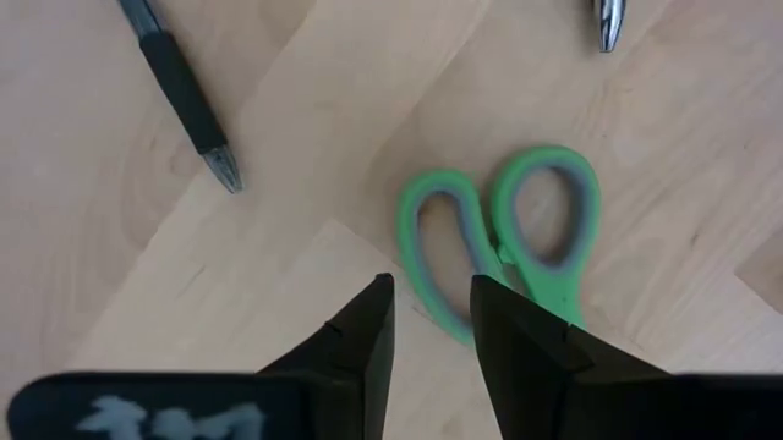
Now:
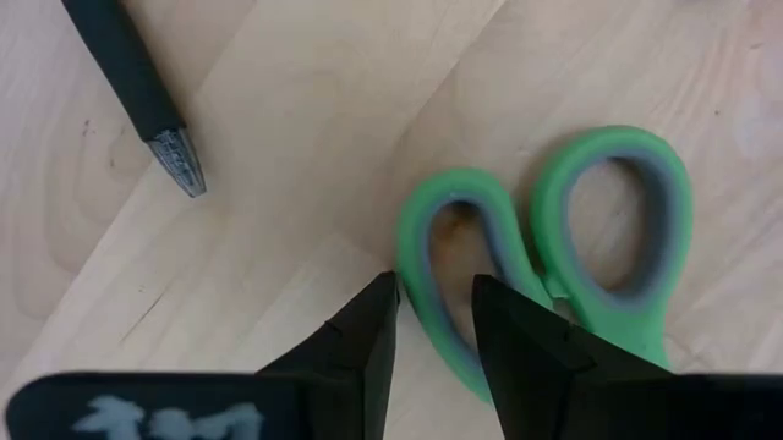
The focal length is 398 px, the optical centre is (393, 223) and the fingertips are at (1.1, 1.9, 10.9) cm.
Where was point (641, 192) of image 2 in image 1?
[566, 190]
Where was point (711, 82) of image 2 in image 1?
[599, 115]
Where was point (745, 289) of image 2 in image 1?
[628, 258]
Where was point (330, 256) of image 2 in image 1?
[335, 239]
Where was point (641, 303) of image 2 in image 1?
[563, 270]
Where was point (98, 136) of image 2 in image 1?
[163, 149]
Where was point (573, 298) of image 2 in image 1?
[517, 265]
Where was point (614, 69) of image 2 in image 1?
[534, 104]
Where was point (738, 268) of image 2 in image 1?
[623, 243]
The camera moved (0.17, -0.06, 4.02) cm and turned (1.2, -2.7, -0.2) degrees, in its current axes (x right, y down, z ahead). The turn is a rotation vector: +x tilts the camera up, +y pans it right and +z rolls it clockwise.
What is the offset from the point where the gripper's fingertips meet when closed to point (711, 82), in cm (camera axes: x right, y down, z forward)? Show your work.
Match in image 1: (599, 115)
Lens distortion: small
With the camera's turn undone = (599, 115) rotated by (-1.2, 2.7, 0.2) degrees = (623, 122)
Shift in x = 623 − 711 = -88 px
Pixels from centre = 623 − 393 = 230 px
Depth = (focal length × move right − pixels from centre × move ahead) / shift = (398 × 0.17 − 230 × 4.02) / (-88) = (67.66 − 924.6) / (-88) = -856.94 / (-88) = 9.7 cm
Right of the camera = (x − centre x) × depth / focal length = (711 − 393) × 9.7 / 398 = 7.8 cm
Down from the camera = (y − centre y) × depth / focal length = (82 − 223) × 9.7 / 398 = -3.4 cm
From the fingertips = (right, down, depth) − fingertips = (7.8, -3.4, 9.7) − (1.1, 1.9, 10.9) = (6.7, -5.3, -1.2) cm
Between the fingers? no
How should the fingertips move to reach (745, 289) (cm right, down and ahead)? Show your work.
Match in image 1: (628, 258)
Lens distortion: small
With the camera's turn undone = (628, 258) rotated by (-1.2, 2.7, 0.2) degrees = (654, 268)
Shift in x = 654 − 745 = -91 px
Pixels from centre = 654 − 393 = 261 px
Depth = (focal length × move right − pixels from centre × move ahead) / shift = (398 × 0.17 − 261 × 4.02) / (-91) = (67.66 − 1049.22) / (-91) = -981.56 / (-91) = 10.8 cm
Right of the camera = (x − centre x) × depth / focal length = (745 − 393) × 10.8 / 398 = 9.6 cm
Down from the camera = (y − centre y) × depth / focal length = (289 − 223) × 10.8 / 398 = 1.8 cm
From the fingertips = (right, down, depth) − fingertips = (9.6, 1.8, 10.8) − (1.1, 1.9, 10.9) = (8.5, -0.1, -0.1) cm
Between the fingers? no
